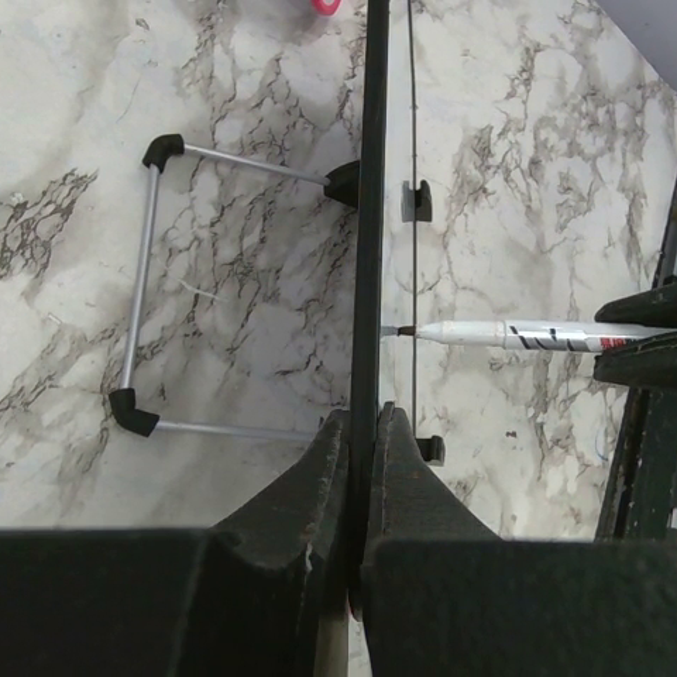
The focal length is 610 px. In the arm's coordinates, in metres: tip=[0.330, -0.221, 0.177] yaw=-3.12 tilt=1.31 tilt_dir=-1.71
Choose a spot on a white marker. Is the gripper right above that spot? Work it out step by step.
White marker: pixel (516, 334)
Where the gripper would land: (193, 504)
Offset right in the picture ≈ 0.060 m
Offset up in the picture ≈ 0.040 m
Picture right, in the arm's axes = (cos(yaw), sin(yaw)) = (cos(-3.12), sin(-3.12)) = (-1.000, -0.022)
Picture up, in the arm's axes = (-sin(yaw), cos(yaw)) = (0.022, -1.000)
Move = offset right × picture right + offset up × picture up = 0.060 × (-1.000, -0.022) + 0.040 × (0.022, -1.000) = (-0.059, -0.041) m
Target = tip + move = (0.330, -0.221) + (-0.059, -0.041) = (0.271, -0.262) m
Length of the move = √((-0.059)² + (-0.041)²) = 0.072 m
Lined up (within 0.02 m)? 0.072 ≥ 0.02, so no
